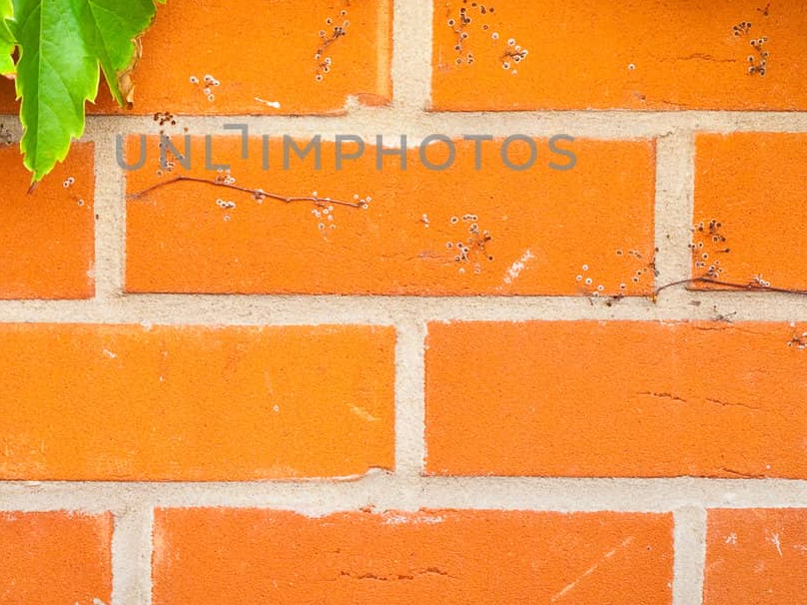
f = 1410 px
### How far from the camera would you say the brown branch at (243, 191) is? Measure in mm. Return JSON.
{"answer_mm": 651}

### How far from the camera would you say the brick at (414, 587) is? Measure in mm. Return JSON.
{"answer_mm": 662}

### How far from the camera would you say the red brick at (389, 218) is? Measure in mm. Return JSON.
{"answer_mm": 651}

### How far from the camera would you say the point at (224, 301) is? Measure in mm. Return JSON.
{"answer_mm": 657}

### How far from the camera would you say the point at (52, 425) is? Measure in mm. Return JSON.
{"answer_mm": 658}

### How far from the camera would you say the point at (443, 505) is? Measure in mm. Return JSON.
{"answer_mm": 662}

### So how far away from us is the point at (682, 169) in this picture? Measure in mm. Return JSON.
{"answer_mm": 652}

